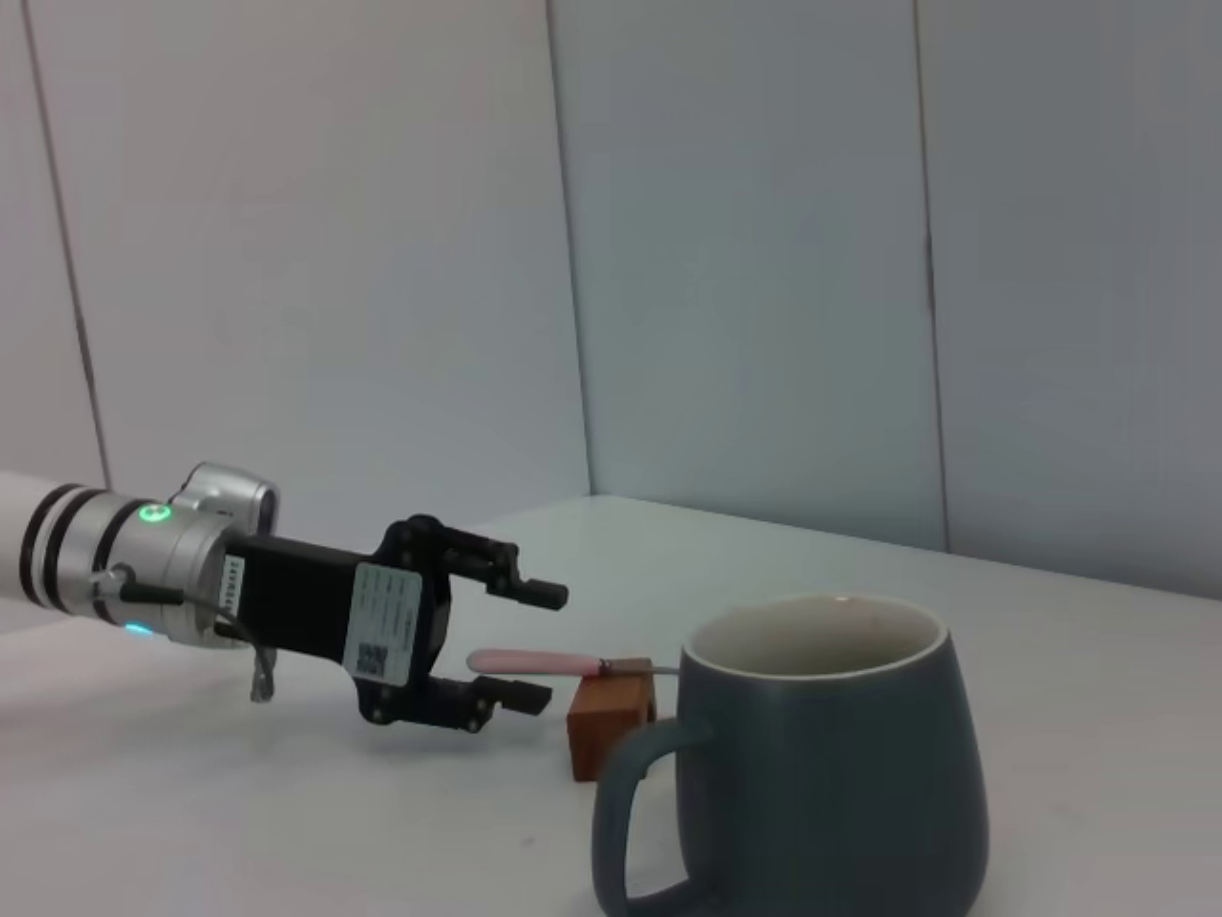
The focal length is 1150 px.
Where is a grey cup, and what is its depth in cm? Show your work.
Pixel: (821, 736)
Edges: (611, 756), (978, 756)
Size in the image = 978 − 611 = 367 px
True size ≈ 10.6 cm
Depth = focal length × true size ÷ size in the image = 1150 × 10.6 ÷ 367 = 33.2 cm
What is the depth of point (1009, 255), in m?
0.708
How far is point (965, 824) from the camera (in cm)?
32.5
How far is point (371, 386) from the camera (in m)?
0.938
